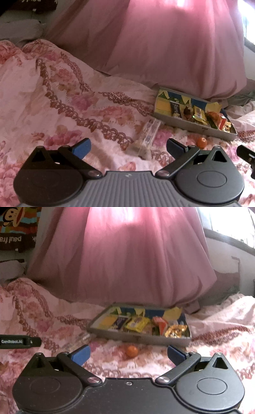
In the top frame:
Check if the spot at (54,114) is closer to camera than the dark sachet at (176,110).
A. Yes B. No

A

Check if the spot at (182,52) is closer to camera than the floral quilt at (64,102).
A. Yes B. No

B

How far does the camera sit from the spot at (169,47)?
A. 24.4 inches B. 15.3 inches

A

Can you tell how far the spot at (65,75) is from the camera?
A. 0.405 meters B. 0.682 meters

A

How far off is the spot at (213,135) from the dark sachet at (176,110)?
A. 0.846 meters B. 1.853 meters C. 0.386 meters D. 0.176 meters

D

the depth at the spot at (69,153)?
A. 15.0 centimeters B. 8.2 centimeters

B

